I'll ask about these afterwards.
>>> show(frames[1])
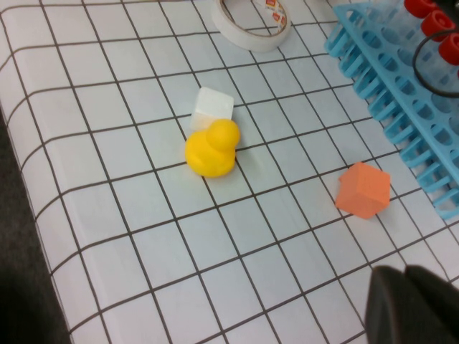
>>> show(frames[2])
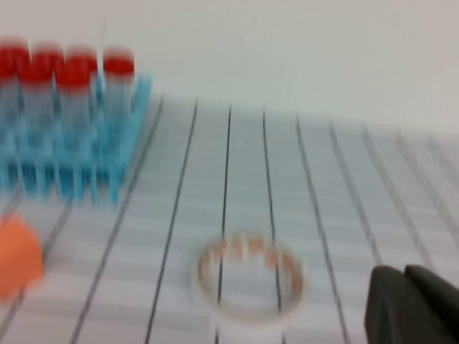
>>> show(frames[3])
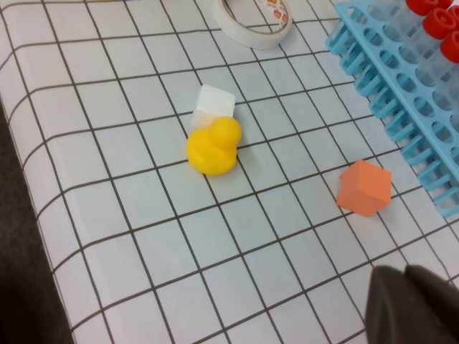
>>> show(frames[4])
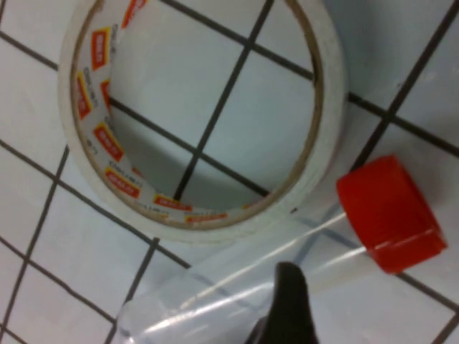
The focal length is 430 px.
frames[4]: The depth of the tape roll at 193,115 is 0.159 meters.
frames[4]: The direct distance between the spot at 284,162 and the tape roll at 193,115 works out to 0.038 meters.
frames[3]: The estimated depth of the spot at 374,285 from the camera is 0.109 meters.
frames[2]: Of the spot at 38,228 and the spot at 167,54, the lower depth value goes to the spot at 38,228.
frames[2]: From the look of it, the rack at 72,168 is 0.408 meters from the camera.
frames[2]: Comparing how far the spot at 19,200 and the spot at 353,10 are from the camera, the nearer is the spot at 19,200.
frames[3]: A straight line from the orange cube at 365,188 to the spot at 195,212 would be 0.160 meters long.
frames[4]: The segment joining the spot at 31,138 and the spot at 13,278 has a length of 0.069 meters.
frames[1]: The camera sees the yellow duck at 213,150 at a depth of 0.381 meters.
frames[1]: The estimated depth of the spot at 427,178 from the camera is 0.486 meters.
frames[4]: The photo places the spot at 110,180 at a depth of 0.160 meters.
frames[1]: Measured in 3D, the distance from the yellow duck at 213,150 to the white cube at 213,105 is 0.048 meters.
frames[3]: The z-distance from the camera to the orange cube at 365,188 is 0.403 meters.
